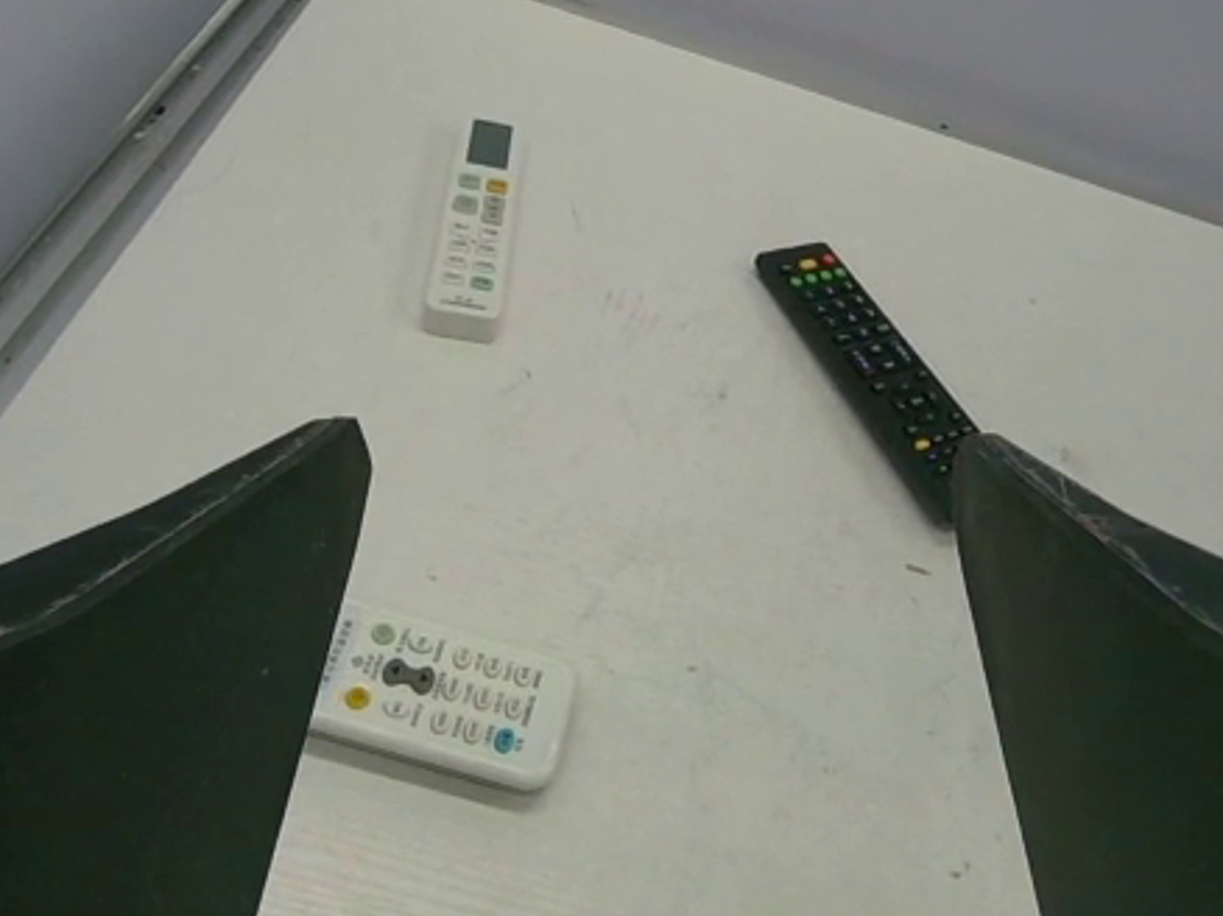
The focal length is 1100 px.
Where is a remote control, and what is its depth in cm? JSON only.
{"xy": [459, 705], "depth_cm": 38.7}
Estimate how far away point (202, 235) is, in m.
0.521
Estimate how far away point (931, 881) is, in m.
0.412
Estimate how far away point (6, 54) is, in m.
0.473
